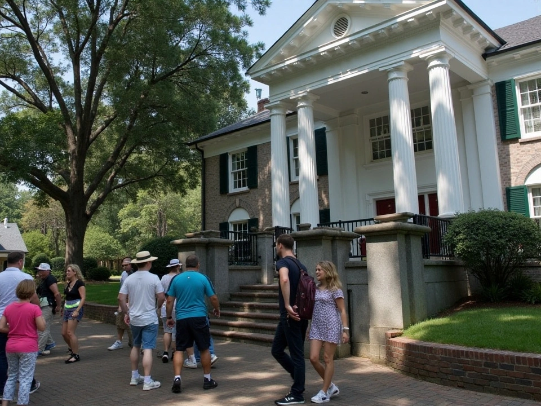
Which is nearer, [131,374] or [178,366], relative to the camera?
[178,366]

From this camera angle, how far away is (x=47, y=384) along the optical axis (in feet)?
22.0

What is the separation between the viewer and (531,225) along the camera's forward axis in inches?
402

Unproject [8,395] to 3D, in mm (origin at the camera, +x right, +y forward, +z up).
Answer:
(-2995, 5196, -2202)

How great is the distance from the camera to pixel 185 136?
22.7 metres

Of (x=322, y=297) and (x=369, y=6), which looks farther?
(x=369, y=6)

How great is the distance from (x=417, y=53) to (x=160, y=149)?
13.4m

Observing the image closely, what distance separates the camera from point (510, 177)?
1409cm

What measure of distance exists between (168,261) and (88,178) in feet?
40.8

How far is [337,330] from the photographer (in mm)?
5675

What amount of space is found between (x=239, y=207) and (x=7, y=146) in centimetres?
963

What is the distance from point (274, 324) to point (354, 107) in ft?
32.5

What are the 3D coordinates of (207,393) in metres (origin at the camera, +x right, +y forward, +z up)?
(-0.84, 6.19, -2.54)

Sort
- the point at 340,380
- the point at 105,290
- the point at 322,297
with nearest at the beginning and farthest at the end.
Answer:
1. the point at 322,297
2. the point at 340,380
3. the point at 105,290

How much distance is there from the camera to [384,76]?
1478cm

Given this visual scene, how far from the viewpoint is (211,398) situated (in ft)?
19.5

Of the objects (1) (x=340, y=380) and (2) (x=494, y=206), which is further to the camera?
(2) (x=494, y=206)

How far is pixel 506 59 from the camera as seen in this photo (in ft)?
47.0

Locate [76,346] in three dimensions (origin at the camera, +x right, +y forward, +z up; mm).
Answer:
(-3530, 8337, -2615)

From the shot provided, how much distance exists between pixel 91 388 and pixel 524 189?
1255cm

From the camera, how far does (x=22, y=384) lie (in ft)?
17.0

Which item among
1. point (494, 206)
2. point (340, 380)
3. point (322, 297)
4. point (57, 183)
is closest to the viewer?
point (322, 297)

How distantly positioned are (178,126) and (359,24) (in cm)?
992
